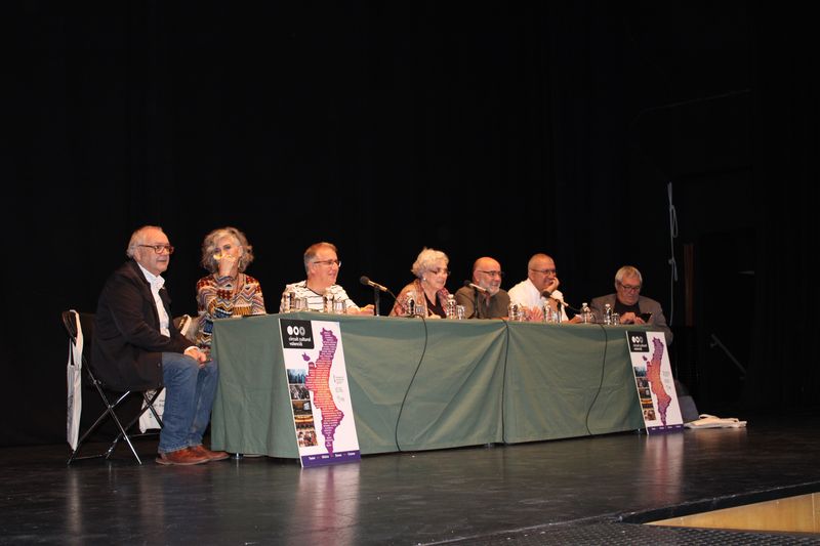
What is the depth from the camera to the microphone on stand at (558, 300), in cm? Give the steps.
Opposite edges: (541, 295), (569, 303)
Physical size across the line of sight ≈ 17.7 cm
Apparent size = sqrt((569 - 541)^2 + (303 - 295)^2) = 29 px
Focal length ≈ 960 px
Distance from the camera = focal length * physical size / apparent size = 960 * 17.7 / 29 = 585.9 cm
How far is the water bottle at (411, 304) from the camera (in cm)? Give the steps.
Opposite edges: (409, 291), (412, 317)
Physical size across the line of sight ≈ 12.6 cm
Apparent size = sqrt((412 - 409)^2 + (317 - 291)^2) = 26 px
Distance from the camera = focal length * physical size / apparent size = 960 * 12.6 / 26 = 465.2 cm
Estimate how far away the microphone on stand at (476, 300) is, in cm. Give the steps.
Opposite edges: (472, 281), (472, 318)
Physical size across the line of sight ≈ 22.0 cm
Apparent size = 318 - 281 = 37 px
Distance from the camera = focal length * physical size / apparent size = 960 * 22.0 / 37 = 570.8 cm
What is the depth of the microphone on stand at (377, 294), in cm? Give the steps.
Opposite edges: (362, 275), (380, 314)
Physical size across the line of sight ≈ 19.8 cm
Apparent size = sqrt((380 - 362)^2 + (314 - 275)^2) = 43 px
Distance from the camera = focal length * physical size / apparent size = 960 * 19.8 / 43 = 442.0 cm
